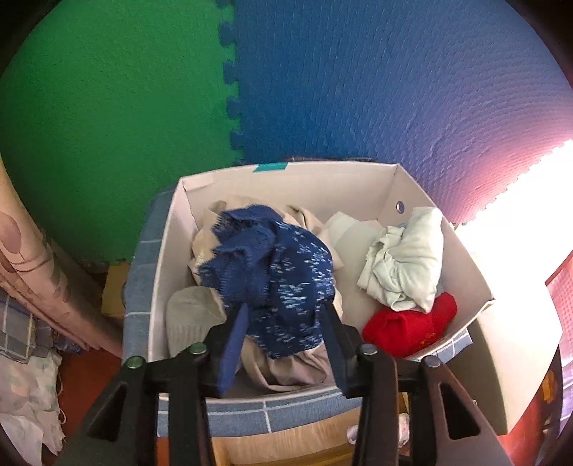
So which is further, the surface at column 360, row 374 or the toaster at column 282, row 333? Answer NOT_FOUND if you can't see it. NOT_FOUND
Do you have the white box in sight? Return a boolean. true
